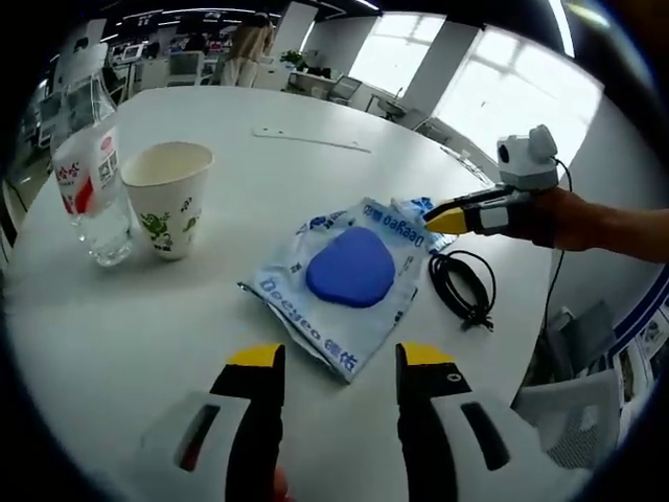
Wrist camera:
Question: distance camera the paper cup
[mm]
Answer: 103 mm.

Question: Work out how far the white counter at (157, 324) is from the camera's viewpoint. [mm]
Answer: 108 mm.

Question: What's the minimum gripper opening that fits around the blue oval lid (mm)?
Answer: 70 mm.

